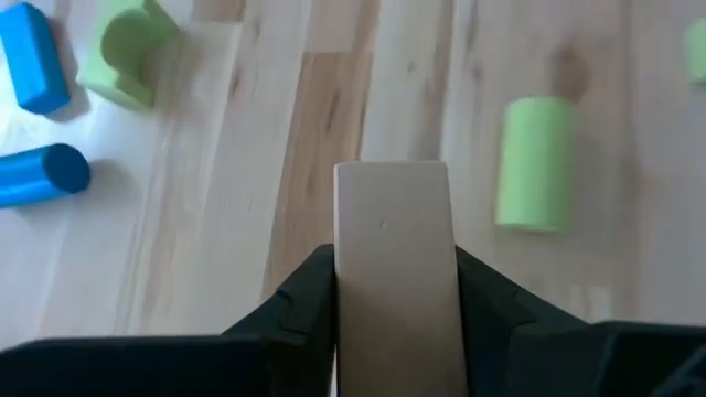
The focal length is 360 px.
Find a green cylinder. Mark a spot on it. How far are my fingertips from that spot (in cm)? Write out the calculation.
Where the fingertips would meet: pixel (388, 264), depth ~ 11.0 cm
Green cylinder: pixel (534, 163), depth ~ 16.2 cm
Ahead = object depth - fingertip depth = 16.2 - 11.0 = 5.2 cm
Right of the fingertips ~ 7.2 cm
Down from the fingertips ~ -3.6 cm
Total distance = sqrt(ahead**2 + right**2 + down**2) = sqrt(5.2**2 + 7.2**2 + (-3.6)**2) = 9.6 cm
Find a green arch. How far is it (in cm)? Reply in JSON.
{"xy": [130, 50], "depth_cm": 22.2}
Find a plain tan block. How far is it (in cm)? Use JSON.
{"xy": [393, 254], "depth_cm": 8.9}
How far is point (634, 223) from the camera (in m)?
0.17
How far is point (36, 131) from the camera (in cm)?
23.9
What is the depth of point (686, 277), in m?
0.17
